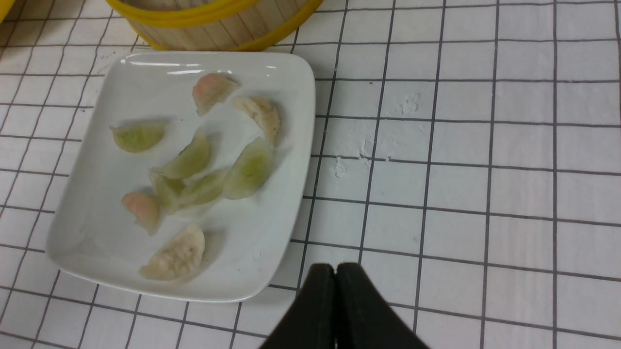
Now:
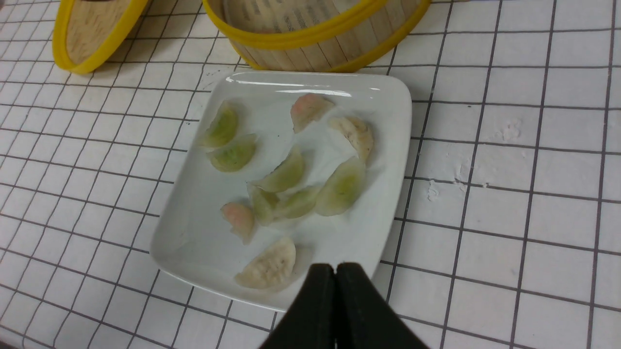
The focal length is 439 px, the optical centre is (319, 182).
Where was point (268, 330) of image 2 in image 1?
[182, 322]
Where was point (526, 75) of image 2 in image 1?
[422, 51]
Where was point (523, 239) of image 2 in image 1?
[423, 208]
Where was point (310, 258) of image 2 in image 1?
[221, 244]
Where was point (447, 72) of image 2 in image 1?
[348, 49]
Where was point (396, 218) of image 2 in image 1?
[305, 197]
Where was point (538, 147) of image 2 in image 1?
[434, 120]
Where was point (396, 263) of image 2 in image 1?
[307, 241]
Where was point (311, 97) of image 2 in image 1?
[213, 77]
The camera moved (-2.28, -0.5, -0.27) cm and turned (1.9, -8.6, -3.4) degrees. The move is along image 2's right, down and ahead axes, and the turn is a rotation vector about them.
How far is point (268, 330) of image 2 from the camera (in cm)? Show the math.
In image 1: (182, 322)
Lens distortion: small
With the camera's turn undone = (182, 322) rotated by (-1.9, 8.6, 3.4) degrees = (242, 327)
Disparity in x = 242 - 268 = -26 px
Pixels from centre = 242 - 319 = -77 px
Depth = (focal length · move right - pixels from centre · move ahead) / disparity = (439 · (-2.28) - (-77) · (-0.27)) / (-26) = (-1000.92 - 20.79) / (-26) = -1021.71 / (-26) = 39.3 cm
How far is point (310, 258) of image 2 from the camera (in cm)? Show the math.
In image 1: (221, 244)
Lens distortion: small
With the camera's turn undone = (221, 244) rotated by (-1.9, 8.6, 3.4) degrees = (284, 253)
Disparity in x = 284 - 310 = -26 px
Pixels from centre = 284 - 319 = -35 px
Depth = (focal length · move right - pixels from centre · move ahead) / disparity = (439 · (-2.28) - (-35) · (-0.27)) / (-26) = (-1000.92 - 9.45) / (-26) = -1010.37 / (-26) = 38.9 cm
